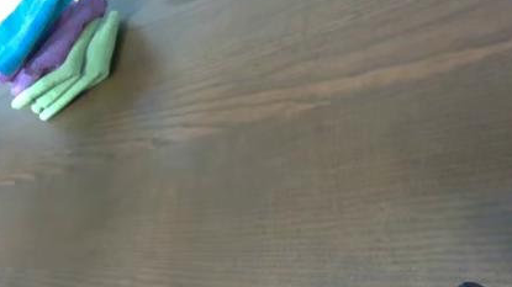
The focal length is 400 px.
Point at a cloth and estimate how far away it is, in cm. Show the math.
Position in the image: (11, 42)
Edges: (14, 9), (44, 33)
Apparent size = √((44 − 14)² + (33 − 9)²) = 38 px
True size ≈ 5.1 cm
Depth = focal length × true size ÷ apparent size = 400 × 5.1 ÷ 38 = 53.7 cm
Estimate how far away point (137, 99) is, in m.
0.49
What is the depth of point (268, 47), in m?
0.39
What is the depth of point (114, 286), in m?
0.37
